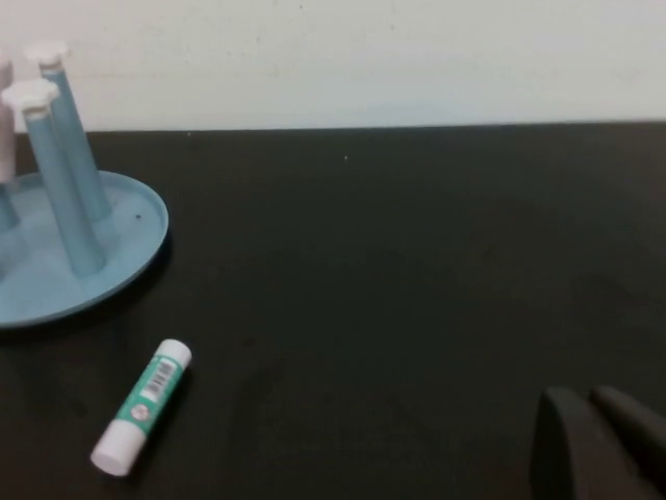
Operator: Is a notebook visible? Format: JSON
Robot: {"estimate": false}
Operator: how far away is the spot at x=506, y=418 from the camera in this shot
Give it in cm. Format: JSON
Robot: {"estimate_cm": 33.3}
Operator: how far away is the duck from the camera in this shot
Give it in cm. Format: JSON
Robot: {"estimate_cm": null}
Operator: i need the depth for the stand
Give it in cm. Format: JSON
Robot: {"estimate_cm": 43.3}
